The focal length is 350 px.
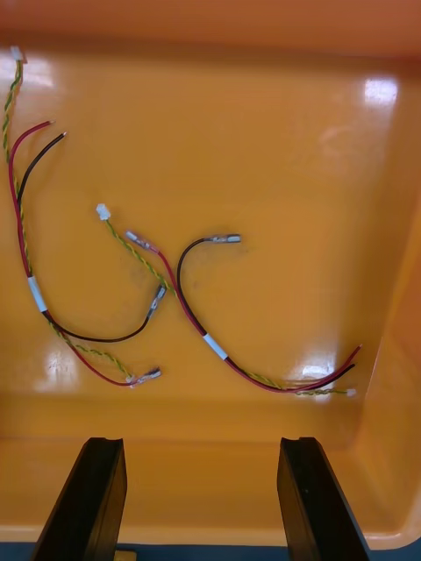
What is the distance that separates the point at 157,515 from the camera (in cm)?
22.1

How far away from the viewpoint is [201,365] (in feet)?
0.80

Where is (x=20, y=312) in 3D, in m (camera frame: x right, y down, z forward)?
(-0.120, 0.021, 0.227)

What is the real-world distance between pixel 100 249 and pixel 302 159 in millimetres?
130

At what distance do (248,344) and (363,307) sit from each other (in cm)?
8.0

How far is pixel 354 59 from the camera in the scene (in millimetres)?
179

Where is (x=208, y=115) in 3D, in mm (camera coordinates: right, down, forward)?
(3, -90, 187)

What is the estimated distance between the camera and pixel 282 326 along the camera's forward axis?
234mm

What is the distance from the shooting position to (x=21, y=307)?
0.739 feet

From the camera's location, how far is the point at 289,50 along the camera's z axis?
176 mm

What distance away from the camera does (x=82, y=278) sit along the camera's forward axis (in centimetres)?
21.9

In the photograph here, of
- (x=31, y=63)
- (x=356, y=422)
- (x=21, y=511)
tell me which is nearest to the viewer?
(x=31, y=63)

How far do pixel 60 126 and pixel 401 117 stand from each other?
18.7 centimetres

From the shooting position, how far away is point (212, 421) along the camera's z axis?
0.26 meters

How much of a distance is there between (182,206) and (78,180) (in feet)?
0.20

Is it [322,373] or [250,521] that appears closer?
[250,521]

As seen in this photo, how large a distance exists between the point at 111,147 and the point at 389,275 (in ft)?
0.62

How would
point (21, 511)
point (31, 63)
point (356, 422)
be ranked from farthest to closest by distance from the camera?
point (356, 422), point (21, 511), point (31, 63)

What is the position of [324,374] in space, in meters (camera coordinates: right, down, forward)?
(0.088, 0.068, 0.249)

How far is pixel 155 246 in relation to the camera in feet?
0.70

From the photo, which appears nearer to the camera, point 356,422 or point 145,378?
point 145,378

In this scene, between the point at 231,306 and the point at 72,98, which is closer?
the point at 72,98

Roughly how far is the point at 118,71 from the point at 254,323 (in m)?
0.17
